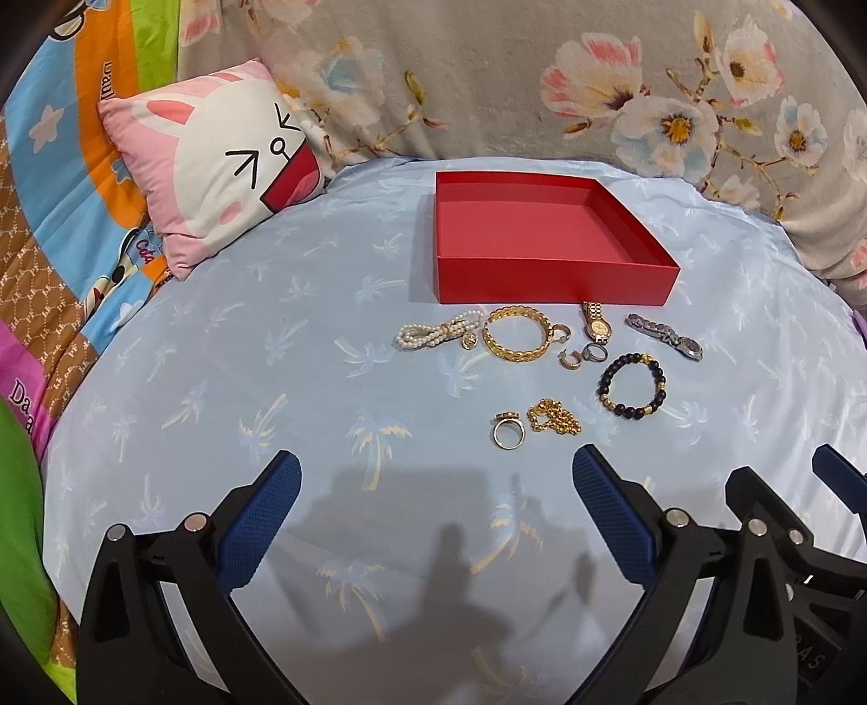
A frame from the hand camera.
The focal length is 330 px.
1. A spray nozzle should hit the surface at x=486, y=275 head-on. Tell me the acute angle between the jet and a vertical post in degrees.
90
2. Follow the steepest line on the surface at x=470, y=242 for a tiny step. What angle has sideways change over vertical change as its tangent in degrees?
89
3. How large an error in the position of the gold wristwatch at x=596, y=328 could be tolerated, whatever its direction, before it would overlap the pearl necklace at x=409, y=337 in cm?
9.3
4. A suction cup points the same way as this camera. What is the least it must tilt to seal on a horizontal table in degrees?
42
